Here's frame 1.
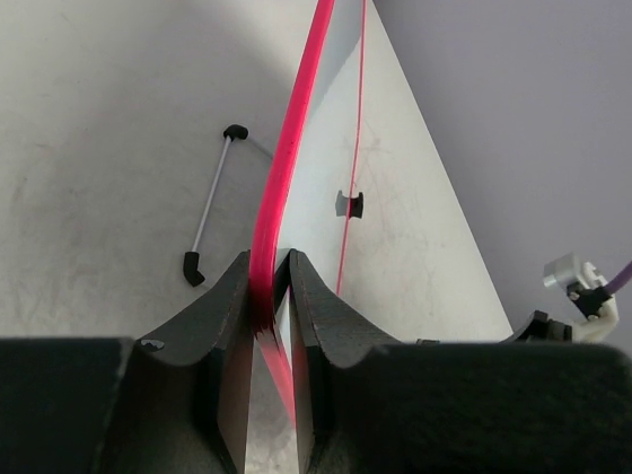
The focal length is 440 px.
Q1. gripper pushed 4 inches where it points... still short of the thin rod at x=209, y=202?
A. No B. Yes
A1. B

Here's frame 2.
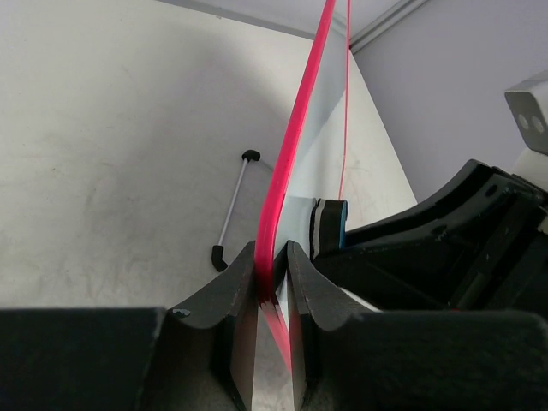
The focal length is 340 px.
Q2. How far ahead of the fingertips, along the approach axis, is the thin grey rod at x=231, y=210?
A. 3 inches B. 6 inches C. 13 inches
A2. B

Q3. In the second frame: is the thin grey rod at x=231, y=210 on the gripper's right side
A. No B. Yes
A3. A

